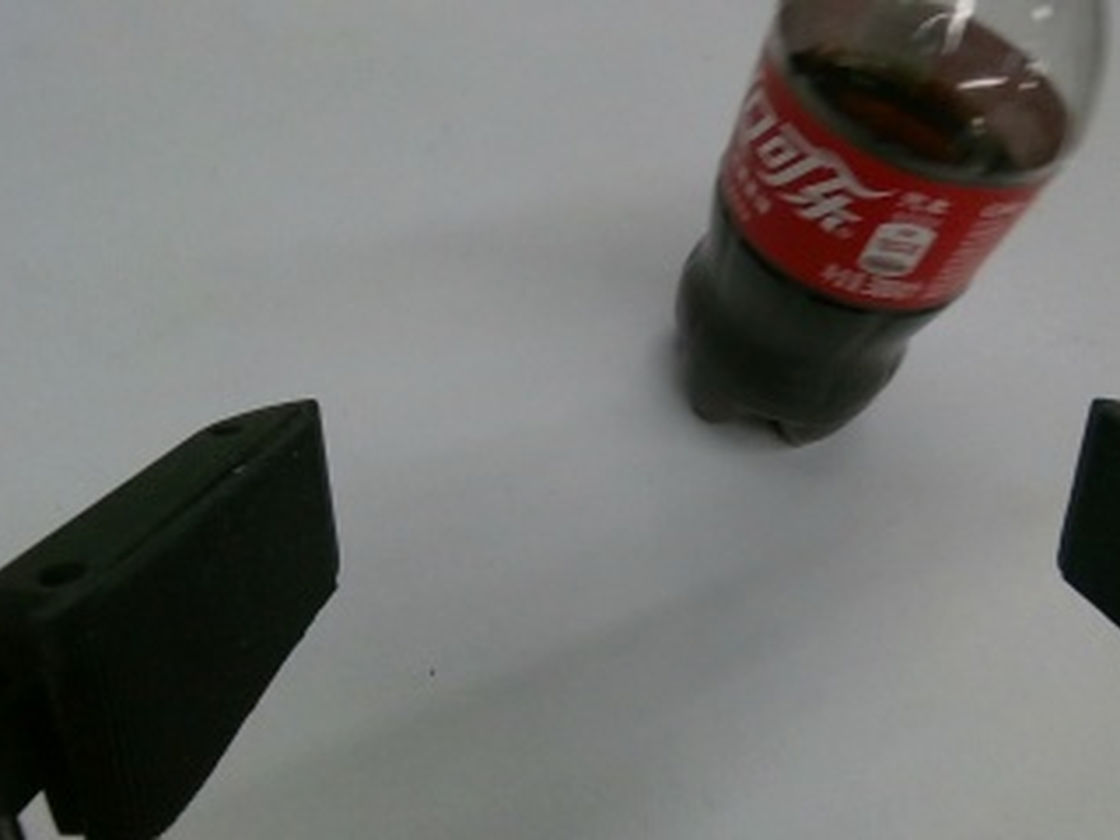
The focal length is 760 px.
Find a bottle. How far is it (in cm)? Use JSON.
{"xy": [918, 99], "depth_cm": 12.5}
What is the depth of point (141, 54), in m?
0.241
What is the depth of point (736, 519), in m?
0.196
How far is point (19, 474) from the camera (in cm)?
16.7
